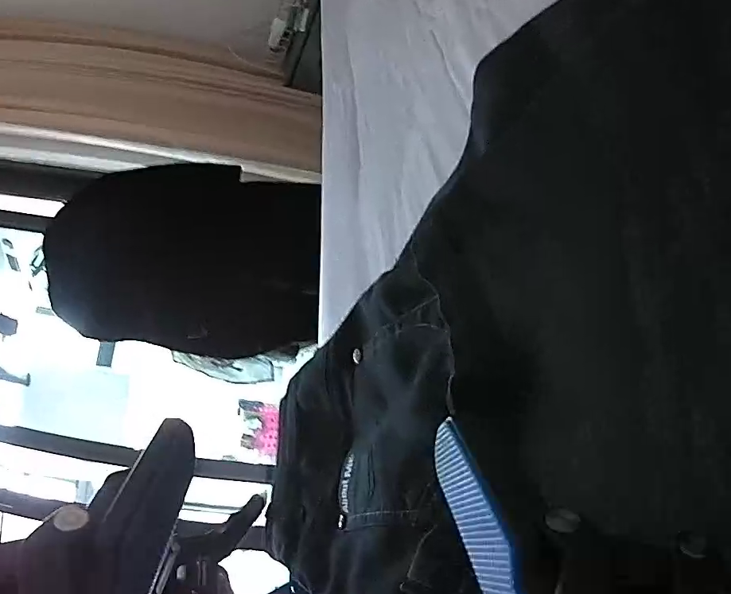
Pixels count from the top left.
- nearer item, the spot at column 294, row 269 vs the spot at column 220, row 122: the spot at column 294, row 269
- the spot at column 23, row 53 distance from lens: 60.6 inches
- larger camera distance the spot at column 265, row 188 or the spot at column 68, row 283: the spot at column 265, row 188
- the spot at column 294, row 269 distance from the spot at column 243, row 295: 5.5 inches
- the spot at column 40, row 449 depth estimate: 43.3 inches
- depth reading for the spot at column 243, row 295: 44.4 inches
